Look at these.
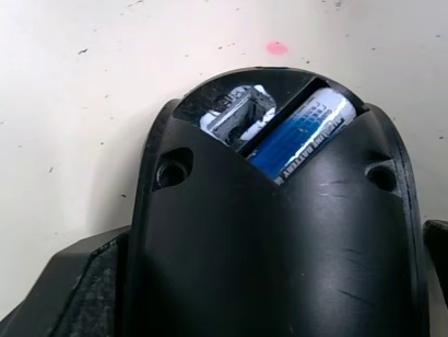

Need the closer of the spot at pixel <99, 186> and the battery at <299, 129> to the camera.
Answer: battery at <299, 129>
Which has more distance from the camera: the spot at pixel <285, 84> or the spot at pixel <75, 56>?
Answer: spot at pixel <75, 56>
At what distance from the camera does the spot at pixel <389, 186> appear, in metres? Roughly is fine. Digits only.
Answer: 0.09
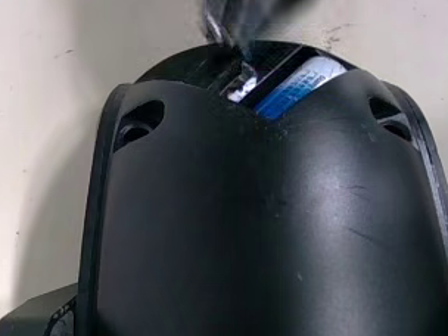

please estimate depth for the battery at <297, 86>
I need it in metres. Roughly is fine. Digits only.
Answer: 0.10
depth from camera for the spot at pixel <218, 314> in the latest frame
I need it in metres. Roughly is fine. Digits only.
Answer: 0.08
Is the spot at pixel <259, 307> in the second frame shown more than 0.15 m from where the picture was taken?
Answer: No.
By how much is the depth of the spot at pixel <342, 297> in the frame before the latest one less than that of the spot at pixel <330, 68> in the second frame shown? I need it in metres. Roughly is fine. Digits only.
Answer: 0.03
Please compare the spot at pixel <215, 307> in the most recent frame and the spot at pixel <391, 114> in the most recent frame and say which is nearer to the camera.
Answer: spot at pixel <215, 307> in the most recent frame
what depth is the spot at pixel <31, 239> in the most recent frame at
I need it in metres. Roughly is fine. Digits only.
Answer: 0.11
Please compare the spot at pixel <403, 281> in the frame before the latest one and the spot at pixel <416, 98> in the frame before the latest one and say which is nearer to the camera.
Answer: spot at pixel <403, 281> in the frame before the latest one
